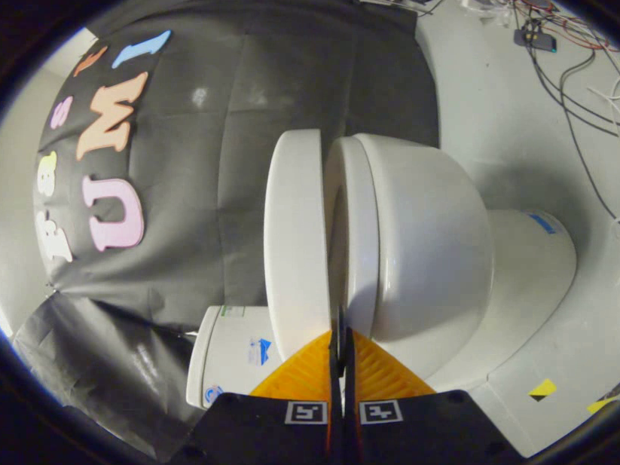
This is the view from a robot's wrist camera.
Question: Estimate the camera's range to the black cloth wall at (279, 69). In centimetres, please. Number only.
Answer: 56.5

Question: By how much does the camera's distance to point (134, 235) exceed its distance to point (443, 400)? In centimetres, please. Number only.
Answer: 66.6

Question: Work out how far point (239, 74) is from the camera's viewpoint. In centimetres, please. Number only.
Answer: 56.5

Question: Quick check: how far is the black cloth wall at (279, 69) from point (229, 342)? In centimetres, please. Number only.
Answer: 81.2

Question: what depth is point (431, 98) at
In centimetres, please. Number only.
Answer: 59.9

